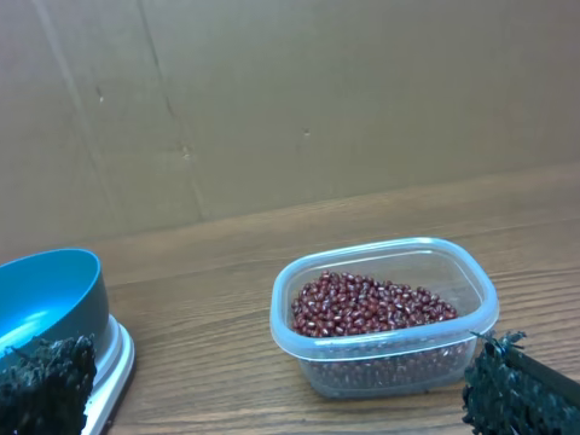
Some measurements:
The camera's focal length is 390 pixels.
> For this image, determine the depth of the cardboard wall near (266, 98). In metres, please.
0.575 metres
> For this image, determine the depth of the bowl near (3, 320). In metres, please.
0.375 metres
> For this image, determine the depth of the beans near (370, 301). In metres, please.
0.305 metres
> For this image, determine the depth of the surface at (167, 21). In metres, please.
0.533 metres
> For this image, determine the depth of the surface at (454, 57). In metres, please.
0.548 metres
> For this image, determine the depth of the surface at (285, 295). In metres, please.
0.315 metres
